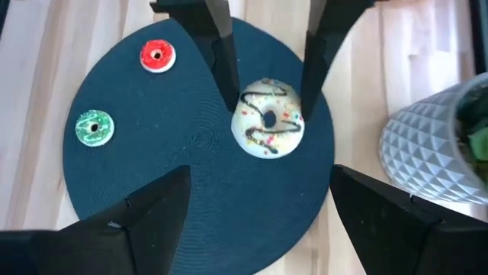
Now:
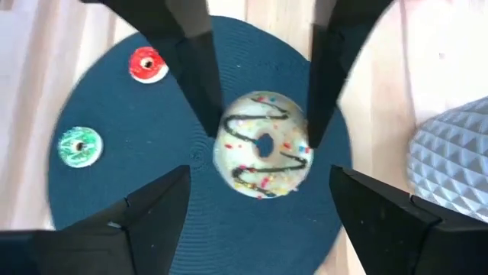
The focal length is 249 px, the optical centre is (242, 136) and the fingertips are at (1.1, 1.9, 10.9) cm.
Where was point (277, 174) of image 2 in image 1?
[279, 134]
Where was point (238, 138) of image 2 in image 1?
[251, 108]
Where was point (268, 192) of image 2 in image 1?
[273, 148]
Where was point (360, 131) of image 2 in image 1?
[341, 121]
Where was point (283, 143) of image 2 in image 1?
[283, 113]
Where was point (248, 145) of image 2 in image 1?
[257, 114]
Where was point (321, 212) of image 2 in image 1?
[308, 186]
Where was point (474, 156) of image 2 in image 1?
[443, 142]
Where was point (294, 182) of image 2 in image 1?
[292, 142]
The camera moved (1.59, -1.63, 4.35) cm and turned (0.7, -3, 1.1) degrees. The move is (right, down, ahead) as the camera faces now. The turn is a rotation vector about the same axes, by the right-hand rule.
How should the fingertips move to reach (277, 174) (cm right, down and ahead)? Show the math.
In image 1: (279, 134)
Lens distortion: small
Corrected for the turn = (279, 134) rotated by (-0.7, 3, -1.1) degrees = (292, 136)
Disparity in y = 136 - 174 = -38 px
Pixels from centre = 136 - 136 = 0 px
Depth = (focal length * move down - pixels from centre * move ahead) / disparity = (249 * (-1.63) - 0 * 4.35) / (-38) = (-405.87 - 0) / (-38) = -405.87 / (-38) = 10.7 cm
Right of the camera = (x - centre x) * depth / focal length = (277 - 242) * 10.7 / 249 = 1.5 cm
Down from the camera = (y - centre y) * depth / focal length = (174 - 136) * 10.7 / 249 = 1.6 cm
Offset = (right, down, depth) - fingertips = (1.5, 1.6, 10.7) - (1.1, 1.9, 10.9) = (0.4, -0.3, -0.2) cm
Between the fingers? yes
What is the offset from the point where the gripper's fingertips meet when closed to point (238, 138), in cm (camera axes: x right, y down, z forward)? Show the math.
In image 1: (251, 108)
Lens distortion: small
Corrected for the turn = (251, 108) rotated by (-0.7, 3, -1.1) degrees = (264, 111)
Disparity in y = 111 - 138 = -27 px
Pixels from centre = 111 - 136 = -25 px
Depth = (focal length * move down - pixels from centre * move ahead) / disparity = (249 * (-1.63) - (-25) * 4.35) / (-27) = (-405.87 - (-108.75)) / (-27) = -297.12 / (-27) = 11.0 cm
Right of the camera = (x - centre x) * depth / focal length = (238 - 242) * 11.0 / 249 = -0.2 cm
Down from the camera = (y - centre y) * depth / focal length = (138 - 136) * 11.0 / 249 = 0.1 cm
Offset = (right, down, depth) - fingertips = (-0.2, 0.1, 11.0) - (1.1, 1.9, 10.9) = (-1.3, -1.8, 0.1) cm
Between the fingers? maybe
